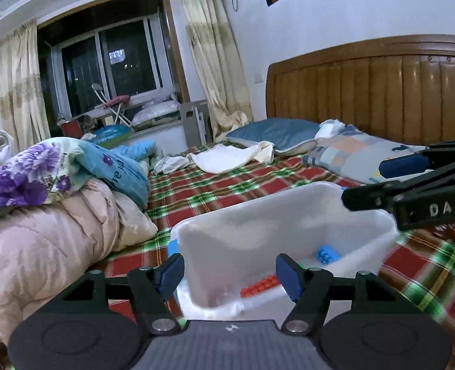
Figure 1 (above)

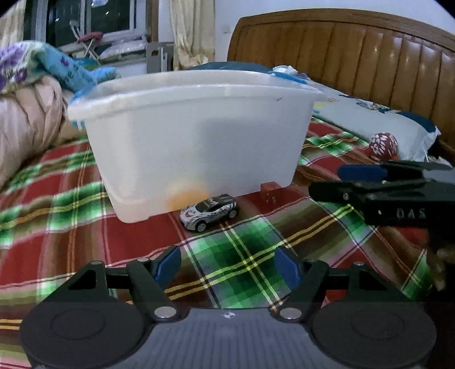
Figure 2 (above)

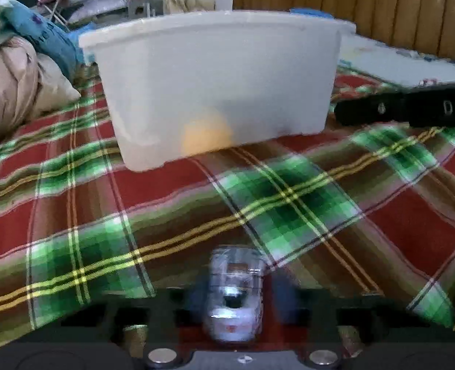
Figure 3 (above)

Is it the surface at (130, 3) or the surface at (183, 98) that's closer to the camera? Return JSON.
{"value": "surface at (183, 98)"}
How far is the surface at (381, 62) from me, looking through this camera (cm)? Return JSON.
{"value_cm": 53.6}
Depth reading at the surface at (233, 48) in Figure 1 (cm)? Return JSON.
{"value_cm": 189.2}
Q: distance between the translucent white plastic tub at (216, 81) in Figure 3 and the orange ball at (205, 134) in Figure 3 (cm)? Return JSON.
{"value_cm": 5.1}
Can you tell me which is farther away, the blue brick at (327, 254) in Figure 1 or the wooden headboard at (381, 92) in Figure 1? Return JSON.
{"value": "wooden headboard"}
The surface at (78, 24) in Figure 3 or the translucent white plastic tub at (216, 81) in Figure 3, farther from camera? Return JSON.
{"value": "surface at (78, 24) in Figure 3"}
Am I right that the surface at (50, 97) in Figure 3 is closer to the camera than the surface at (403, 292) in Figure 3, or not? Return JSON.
{"value": false}
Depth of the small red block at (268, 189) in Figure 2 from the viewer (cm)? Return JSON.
{"value_cm": 23.8}
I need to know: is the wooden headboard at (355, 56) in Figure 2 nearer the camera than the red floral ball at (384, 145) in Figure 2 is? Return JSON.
{"value": false}
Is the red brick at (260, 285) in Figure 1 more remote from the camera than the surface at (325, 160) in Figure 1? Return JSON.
{"value": false}
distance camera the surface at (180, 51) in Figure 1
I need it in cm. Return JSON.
{"value_cm": 181.6}
